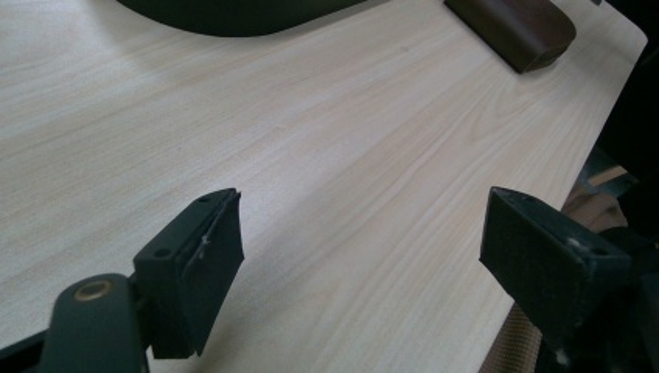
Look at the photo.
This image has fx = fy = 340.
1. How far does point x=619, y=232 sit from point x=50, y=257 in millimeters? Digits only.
411
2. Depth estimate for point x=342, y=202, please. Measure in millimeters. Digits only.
167
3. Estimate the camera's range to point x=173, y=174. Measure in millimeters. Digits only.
146
